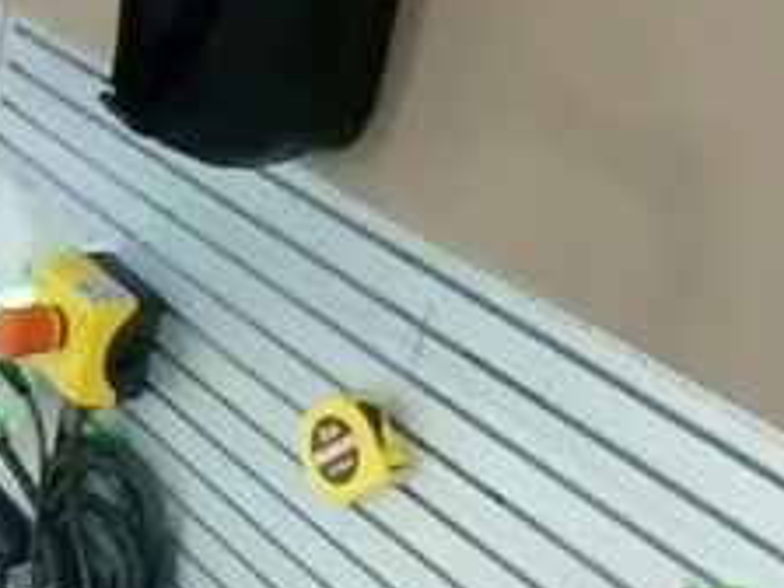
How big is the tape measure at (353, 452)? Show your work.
Actual size ≈ 5.5 cm
Edges: (329, 405), (373, 492)
Apparent size = √((373 - 329)² + (492 - 405)²) = 97 px
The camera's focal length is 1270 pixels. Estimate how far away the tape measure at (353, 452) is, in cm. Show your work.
Distance from the camera = focal length × actual size / apparent size = 1270 × 5.5 / 97 = 72.0 cm
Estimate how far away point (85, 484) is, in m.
0.896
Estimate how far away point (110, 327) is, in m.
0.823
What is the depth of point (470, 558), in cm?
66.2
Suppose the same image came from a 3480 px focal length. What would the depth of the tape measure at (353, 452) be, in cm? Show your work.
Distance from the camera = focal length × actual size / apparent size = 3480 × 5.5 / 97 = 197.3 cm
